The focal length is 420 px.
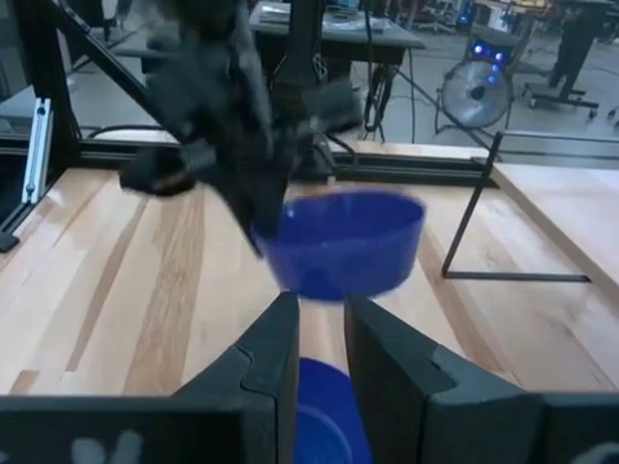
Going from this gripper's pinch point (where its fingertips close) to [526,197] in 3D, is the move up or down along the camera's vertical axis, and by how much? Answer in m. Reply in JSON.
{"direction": "up", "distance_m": 0.049}

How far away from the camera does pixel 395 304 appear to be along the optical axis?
0.460 m

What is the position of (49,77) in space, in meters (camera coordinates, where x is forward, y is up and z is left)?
(0.560, 0.215, 0.362)

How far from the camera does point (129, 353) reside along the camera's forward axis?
0.362 m

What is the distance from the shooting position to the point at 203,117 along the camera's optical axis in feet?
0.843

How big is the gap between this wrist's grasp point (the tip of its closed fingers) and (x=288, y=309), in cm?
1.8

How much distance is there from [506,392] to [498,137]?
0.404 meters

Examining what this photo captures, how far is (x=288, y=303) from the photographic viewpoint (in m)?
0.097

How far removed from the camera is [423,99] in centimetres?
380.1

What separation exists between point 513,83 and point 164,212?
13.087 ft

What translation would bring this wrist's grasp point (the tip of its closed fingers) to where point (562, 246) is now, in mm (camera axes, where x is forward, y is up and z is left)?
(221, 8, -189)

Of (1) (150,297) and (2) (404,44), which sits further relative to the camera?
(2) (404,44)

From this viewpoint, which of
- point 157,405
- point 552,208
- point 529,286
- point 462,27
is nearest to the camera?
point 157,405

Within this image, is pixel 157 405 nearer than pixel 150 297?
Yes

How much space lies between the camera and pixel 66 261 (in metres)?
0.455

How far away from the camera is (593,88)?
3724 mm

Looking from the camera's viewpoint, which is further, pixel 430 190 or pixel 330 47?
pixel 330 47

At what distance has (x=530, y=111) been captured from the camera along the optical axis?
3694mm

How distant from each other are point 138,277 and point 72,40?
34.9 cm

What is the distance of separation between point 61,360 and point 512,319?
449 mm

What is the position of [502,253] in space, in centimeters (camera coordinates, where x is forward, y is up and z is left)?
(57.0, -2.8, -25.3)

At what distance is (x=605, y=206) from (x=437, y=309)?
0.587 feet

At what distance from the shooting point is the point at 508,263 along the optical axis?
55.1cm

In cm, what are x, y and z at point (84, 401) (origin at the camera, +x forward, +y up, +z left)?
(3.5, -1.5, 2.0)

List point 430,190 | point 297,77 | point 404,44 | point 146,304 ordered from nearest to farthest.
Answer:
point 146,304 < point 297,77 < point 430,190 < point 404,44

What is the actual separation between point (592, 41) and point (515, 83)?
65.0cm

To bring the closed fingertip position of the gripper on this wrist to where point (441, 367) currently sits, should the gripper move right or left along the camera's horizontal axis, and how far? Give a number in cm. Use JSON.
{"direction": "right", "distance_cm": 1.8}
